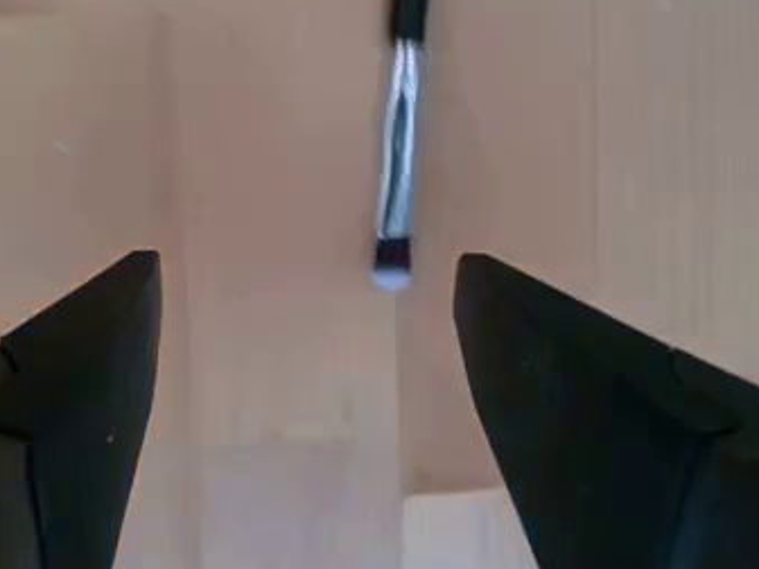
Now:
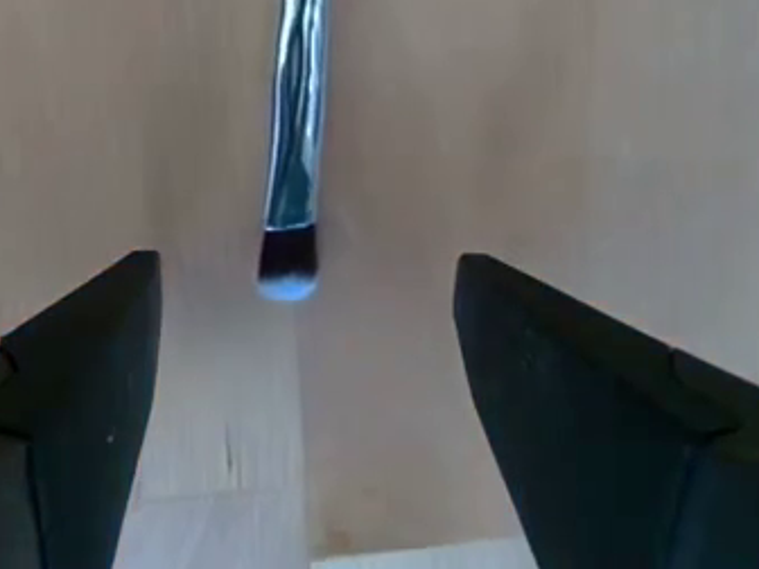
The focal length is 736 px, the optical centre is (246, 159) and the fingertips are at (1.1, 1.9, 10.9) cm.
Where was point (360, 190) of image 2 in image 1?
[443, 211]
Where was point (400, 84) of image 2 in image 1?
[471, 137]
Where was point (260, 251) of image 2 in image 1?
[375, 252]
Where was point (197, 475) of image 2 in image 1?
[318, 421]
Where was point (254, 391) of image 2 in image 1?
[365, 358]
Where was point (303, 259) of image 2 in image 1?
[402, 259]
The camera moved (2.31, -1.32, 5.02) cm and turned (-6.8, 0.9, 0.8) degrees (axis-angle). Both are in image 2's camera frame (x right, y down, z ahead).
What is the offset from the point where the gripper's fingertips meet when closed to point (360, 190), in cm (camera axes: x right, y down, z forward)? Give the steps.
In image 1: (443, 211)
Lens distortion: small
With the camera's turn undone = (443, 211) rotated by (6.8, -0.9, -0.8) degrees = (431, 121)
Disparity in x = 431 − 360 = 71 px
Pixels from centre = 431 − 246 = 185 px
Depth = (focal length × move right − pixels from centre × move ahead) ÷ disparity = (736 × 2.31 − 185 × 5.02) ÷ 71 = (1700.16 − 928.7) ÷ 71 = 771.46 ÷ 71 = 10.9 cm
Right of the camera = (x − centre x) × depth ÷ focal length = (360 − 246) × 10.9 ÷ 736 = 1.7 cm
Down from the camera = (y − centre y) × depth ÷ focal length = (190 − 159) × 10.9 ÷ 736 = 0.5 cm
From the fingertips = (right, down, depth) − fingertips = (1.7, 0.5, 10.9) − (1.1, 1.9, 10.9) = (0.6, -1.4, 0.0) cm
Would closing now pinch that exact spot? maybe
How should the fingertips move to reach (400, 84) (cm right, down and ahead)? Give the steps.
In image 1: (471, 137)
Lens distortion: small
With the camera's turn undone = (471, 137) rotated by (6.8, -0.9, -0.8) degrees = (460, 46)
Disparity in x = 460 − 400 = 60 px
Pixels from centre = 460 − 246 = 214 px
Depth = (focal length × move right − pixels from centre × move ahead) ÷ disparity = (736 × 2.31 − 214 × 5.02) ÷ 60 = (1700.16 − 1074.28) ÷ 60 = 625.88 ÷ 60 = 10.4 cm
Right of the camera = (x − centre x) × depth ÷ focal length = (400 − 246) × 10.4 ÷ 736 = 2.2 cm
Down from the camera = (y − centre y) × depth ÷ focal length = (84 − 159) × 10.4 ÷ 736 = -1.1 cm
From the fingertips = (right, down, depth) − fingertips = (2.2, -1.1, 10.4) − (1.1, 1.9, 10.9) = (1.1, -3.0, -0.5) cm
Would closing now pinch that exact spot? no
